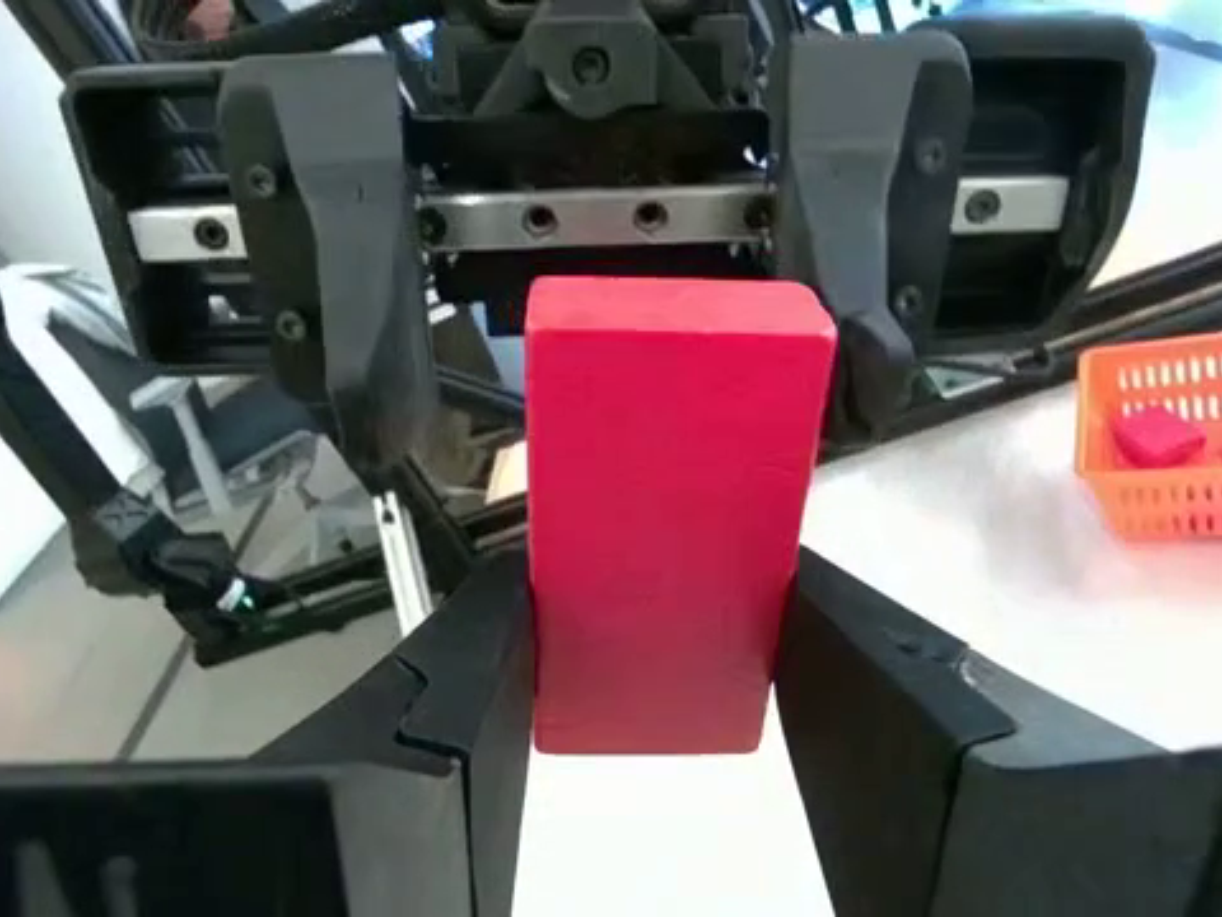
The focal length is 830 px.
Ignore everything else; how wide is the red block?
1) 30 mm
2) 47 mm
1) 30 mm
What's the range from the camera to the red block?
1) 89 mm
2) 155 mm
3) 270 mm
1) 89 mm
